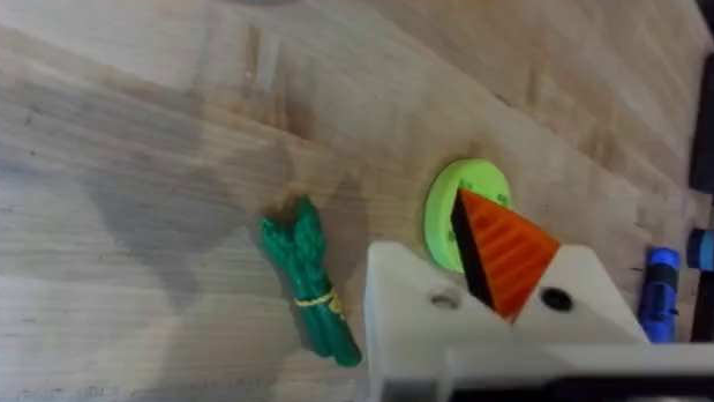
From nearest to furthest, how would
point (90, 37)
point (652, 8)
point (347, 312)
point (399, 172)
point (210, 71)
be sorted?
point (90, 37) → point (210, 71) → point (347, 312) → point (399, 172) → point (652, 8)

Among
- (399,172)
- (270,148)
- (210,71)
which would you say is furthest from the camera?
(399,172)

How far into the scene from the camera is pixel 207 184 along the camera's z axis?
0.707ft

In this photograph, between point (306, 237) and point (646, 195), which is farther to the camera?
point (646, 195)

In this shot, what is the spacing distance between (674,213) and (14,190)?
820 millimetres

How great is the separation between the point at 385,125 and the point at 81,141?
179 millimetres

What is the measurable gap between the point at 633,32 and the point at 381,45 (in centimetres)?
45.2

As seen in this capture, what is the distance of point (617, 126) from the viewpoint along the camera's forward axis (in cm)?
53.2

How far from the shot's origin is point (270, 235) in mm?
226

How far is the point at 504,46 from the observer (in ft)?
1.23

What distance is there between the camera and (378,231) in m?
0.29

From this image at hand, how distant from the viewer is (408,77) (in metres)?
0.30

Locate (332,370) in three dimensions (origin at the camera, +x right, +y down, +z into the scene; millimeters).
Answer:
(-15, 107, 266)

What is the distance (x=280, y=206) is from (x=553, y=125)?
320mm

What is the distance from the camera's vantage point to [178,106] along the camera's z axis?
20.6 cm

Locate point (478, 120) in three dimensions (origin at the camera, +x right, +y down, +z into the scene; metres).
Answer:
(0.102, -0.067, 0.354)

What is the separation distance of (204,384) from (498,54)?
33.8 cm

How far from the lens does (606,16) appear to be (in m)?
0.50

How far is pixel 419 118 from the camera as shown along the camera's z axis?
12.24 inches

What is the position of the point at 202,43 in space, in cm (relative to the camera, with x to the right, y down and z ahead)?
(-7.8, -8.0, 21.2)

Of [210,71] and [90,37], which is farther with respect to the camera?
[210,71]

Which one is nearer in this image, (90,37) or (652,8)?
(90,37)

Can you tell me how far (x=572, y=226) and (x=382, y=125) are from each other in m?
0.29
